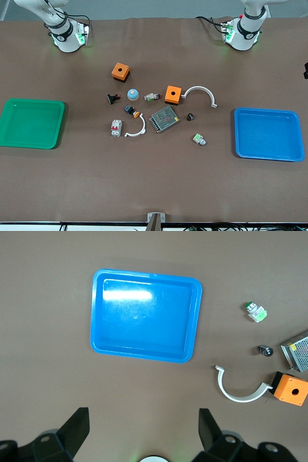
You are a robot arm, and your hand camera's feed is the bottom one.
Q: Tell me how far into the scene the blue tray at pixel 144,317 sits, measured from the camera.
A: 605 mm
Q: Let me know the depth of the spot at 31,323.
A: 627 mm
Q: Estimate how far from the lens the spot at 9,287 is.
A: 605 mm
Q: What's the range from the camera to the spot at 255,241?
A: 542 mm
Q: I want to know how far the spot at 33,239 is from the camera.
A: 571 mm
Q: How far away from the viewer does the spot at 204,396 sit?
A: 650 mm
